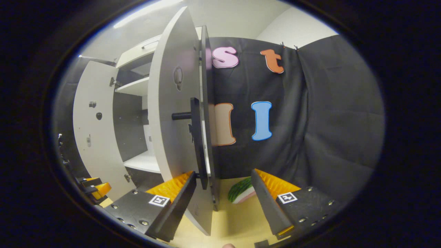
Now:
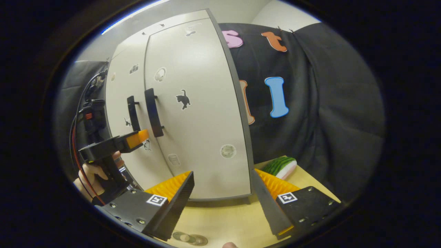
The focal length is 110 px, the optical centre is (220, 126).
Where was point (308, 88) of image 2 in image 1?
[297, 113]
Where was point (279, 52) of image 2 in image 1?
[274, 74]
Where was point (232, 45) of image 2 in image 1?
[226, 65]
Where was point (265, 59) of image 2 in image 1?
[257, 81]
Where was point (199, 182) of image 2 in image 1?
hidden
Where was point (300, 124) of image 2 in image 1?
[282, 148]
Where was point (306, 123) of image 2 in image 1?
[289, 147]
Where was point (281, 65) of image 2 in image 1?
[273, 88]
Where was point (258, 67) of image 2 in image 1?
[247, 90]
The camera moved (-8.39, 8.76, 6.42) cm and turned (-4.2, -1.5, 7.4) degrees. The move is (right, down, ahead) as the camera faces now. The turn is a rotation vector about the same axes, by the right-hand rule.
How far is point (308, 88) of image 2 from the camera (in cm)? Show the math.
Match in image 1: (297, 113)
Lens distortion: too large to triangulate
Estimated depth ≈ 55.9 cm
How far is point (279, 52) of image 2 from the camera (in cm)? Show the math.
Match in image 1: (274, 74)
Lens distortion: too large to triangulate
Estimated depth ≈ 52.4 cm
